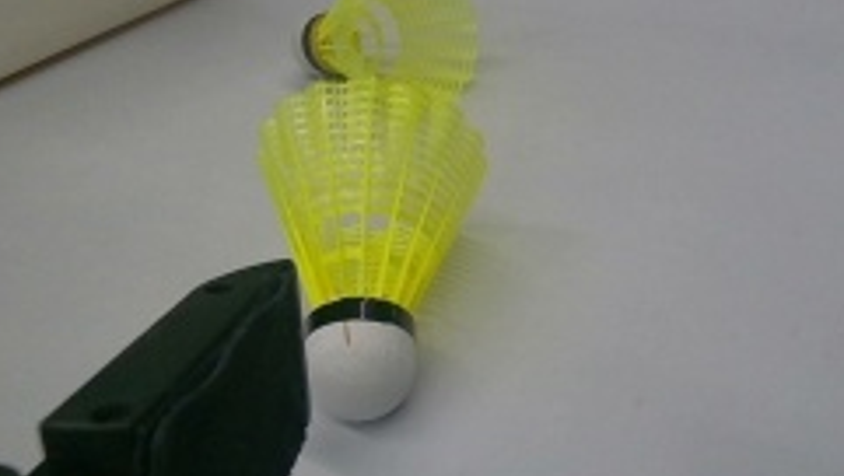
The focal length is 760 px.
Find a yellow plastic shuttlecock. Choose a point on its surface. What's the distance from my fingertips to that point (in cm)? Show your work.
Where the fingertips would meet: pixel (598, 292), depth ≈ 11.2 cm
Yellow plastic shuttlecock: pixel (372, 145), depth ≈ 19.6 cm
Forward = object depth - fingertip depth = 19.6 - 11.2 = 8.4 cm
Right of the fingertips ≈ -5.1 cm
Down from the fingertips ≈ -3.3 cm
Straight-line distance = √(forward² + right² + down²) = √(8.4² + (-5.1)² + (-3.3)²) = 10.4 cm
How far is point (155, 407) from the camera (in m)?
0.063
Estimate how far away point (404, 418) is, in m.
0.186
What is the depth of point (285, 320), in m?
0.087
